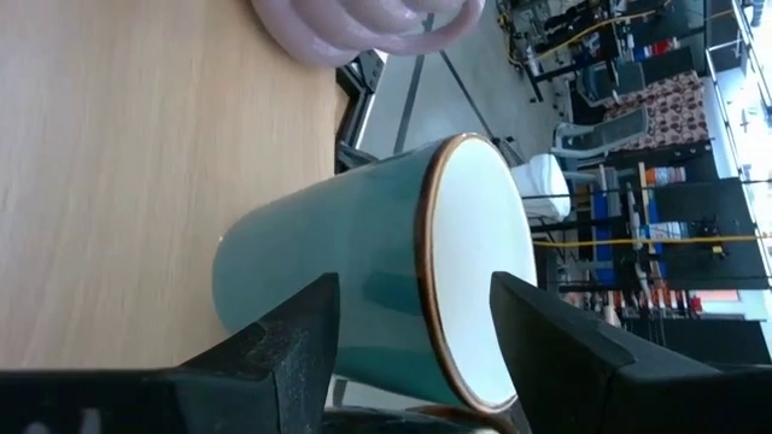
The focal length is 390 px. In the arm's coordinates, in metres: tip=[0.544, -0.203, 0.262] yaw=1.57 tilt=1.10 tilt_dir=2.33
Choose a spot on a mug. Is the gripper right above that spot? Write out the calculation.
Mug: at (386, 265)
Spot straight below the gripper: (403, 286)
Gap right in the picture ≈ -0.006 m
Gap up in the picture ≈ 0.005 m
Picture right, in the arm's axes = (cos(yaw), sin(yaw)) = (cos(1.57), sin(1.57)) = (0.001, 1.000)
Picture up, in the arm's axes = (-sin(yaw), cos(yaw)) = (-1.000, 0.001)
Move = gap right · picture right + gap up · picture up = -0.006 · (0.001, 1.000) + 0.005 · (-1.000, 0.001) = (-0.005, -0.006) m
New position = tip + move = (0.544, -0.203) + (-0.005, -0.006) = (0.539, -0.209) m
Length of the move = √((-0.005)² + (-0.006)²) = 0.008 m
Lined up (within 0.02 m)? 0.008 < 0.02, so yes
